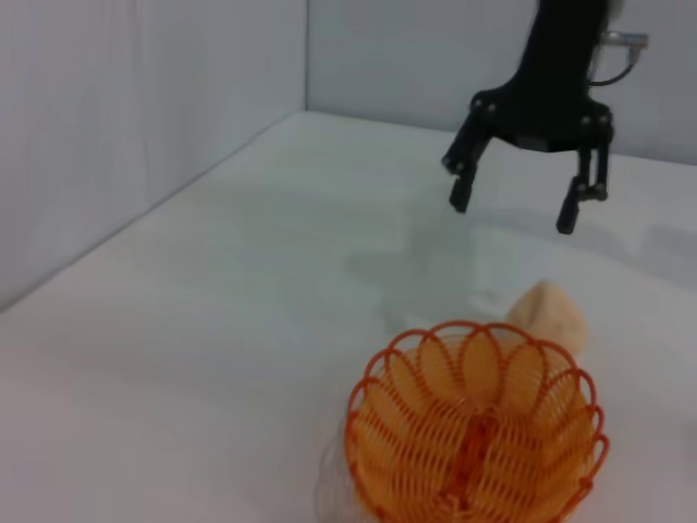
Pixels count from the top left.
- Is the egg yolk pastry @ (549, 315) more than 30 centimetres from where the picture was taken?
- yes
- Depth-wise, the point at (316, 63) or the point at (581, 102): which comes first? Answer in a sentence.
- Of the point at (316, 63) and the point at (581, 102), the shallower in depth is the point at (581, 102).
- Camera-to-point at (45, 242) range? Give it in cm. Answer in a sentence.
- The range from the camera to the point at (45, 242) is 54.6 centimetres.
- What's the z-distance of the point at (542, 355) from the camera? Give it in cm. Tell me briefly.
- The point at (542, 355) is at a depth of 43.6 centimetres.
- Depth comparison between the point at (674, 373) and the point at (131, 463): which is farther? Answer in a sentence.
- Between the point at (131, 463) and the point at (674, 373), the one that lies farther from the camera is the point at (674, 373).
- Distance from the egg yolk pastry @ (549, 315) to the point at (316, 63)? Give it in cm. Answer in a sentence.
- In the real scene, the point at (316, 63) and the egg yolk pastry @ (549, 315) are separated by 61.1 centimetres, point to point.
